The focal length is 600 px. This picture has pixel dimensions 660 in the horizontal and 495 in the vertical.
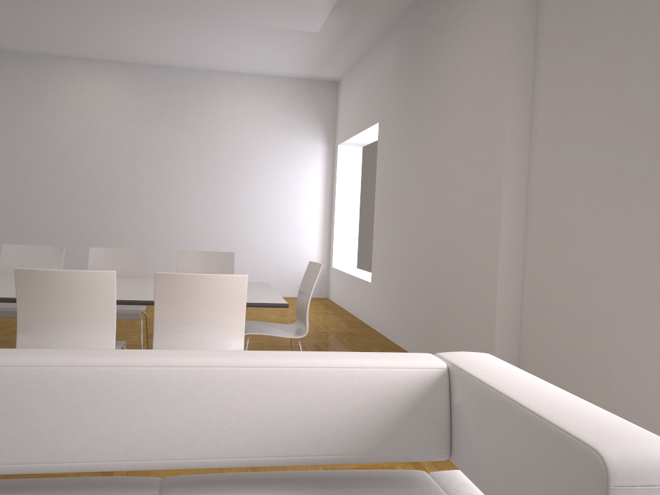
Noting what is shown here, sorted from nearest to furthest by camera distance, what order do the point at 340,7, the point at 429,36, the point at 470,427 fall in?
the point at 470,427 → the point at 429,36 → the point at 340,7

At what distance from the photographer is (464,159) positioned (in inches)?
187

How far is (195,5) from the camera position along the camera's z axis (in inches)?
235

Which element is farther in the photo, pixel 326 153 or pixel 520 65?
pixel 326 153

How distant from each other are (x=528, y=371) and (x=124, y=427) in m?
3.21

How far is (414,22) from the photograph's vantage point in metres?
6.06

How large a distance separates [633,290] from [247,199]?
7.07 metres

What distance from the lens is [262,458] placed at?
1.51 m

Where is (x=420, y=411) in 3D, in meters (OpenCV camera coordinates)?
(0.24, 0.43, 1.60)

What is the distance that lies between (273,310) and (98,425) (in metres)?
6.74

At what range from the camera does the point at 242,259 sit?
952 centimetres

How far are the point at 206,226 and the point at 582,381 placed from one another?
271 inches

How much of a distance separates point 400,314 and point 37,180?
235 inches

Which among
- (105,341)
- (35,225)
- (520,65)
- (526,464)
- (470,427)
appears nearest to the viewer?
(526,464)

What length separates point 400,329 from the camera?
20.2 feet

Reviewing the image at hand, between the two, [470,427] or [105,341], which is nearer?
[470,427]

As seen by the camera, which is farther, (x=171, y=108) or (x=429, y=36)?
(x=171, y=108)

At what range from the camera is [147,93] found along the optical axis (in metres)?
9.11

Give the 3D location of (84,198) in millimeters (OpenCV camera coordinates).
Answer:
(-3679, -737, 9016)

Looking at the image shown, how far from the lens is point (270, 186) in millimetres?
9554

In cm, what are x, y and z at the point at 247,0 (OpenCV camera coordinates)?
(-79, -238, 576)

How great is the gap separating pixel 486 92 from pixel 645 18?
1418mm

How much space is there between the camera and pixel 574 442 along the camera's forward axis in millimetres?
1093
